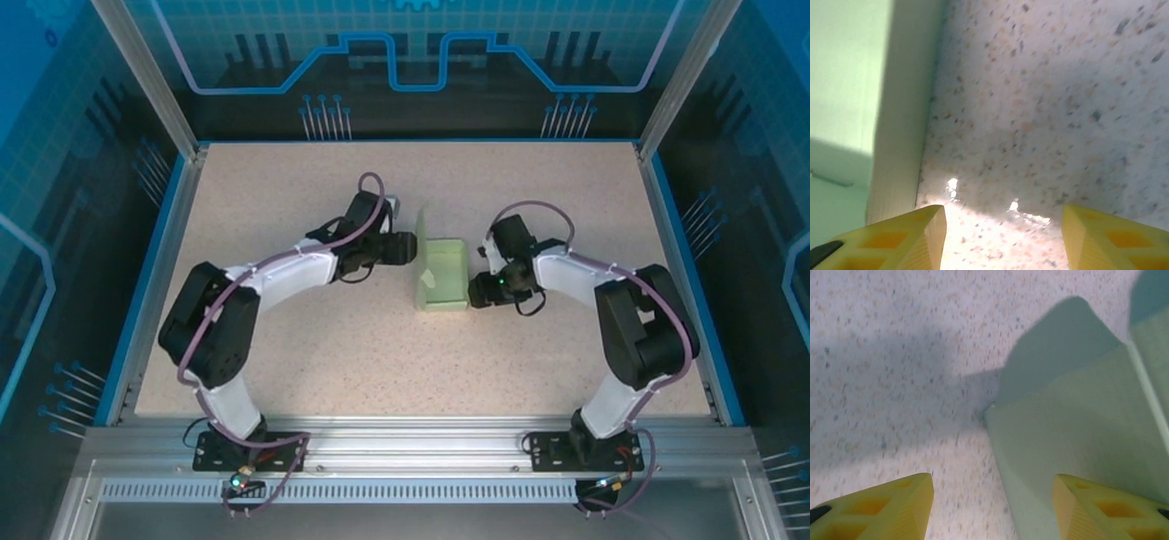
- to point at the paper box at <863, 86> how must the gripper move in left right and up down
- It needs 6.7 centimetres left and 4.2 centimetres up.
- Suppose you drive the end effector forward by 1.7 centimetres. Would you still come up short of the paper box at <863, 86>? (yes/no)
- yes
